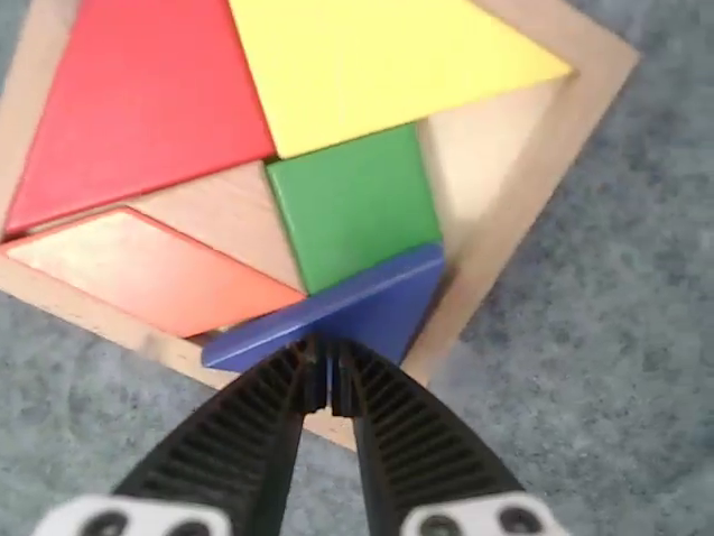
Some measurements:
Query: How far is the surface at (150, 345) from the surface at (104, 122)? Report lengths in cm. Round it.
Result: 6 cm
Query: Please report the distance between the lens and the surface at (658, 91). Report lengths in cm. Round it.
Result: 13 cm
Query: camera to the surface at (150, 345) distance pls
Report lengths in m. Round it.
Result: 0.13 m
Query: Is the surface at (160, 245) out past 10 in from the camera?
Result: No
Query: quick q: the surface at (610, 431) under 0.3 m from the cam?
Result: Yes
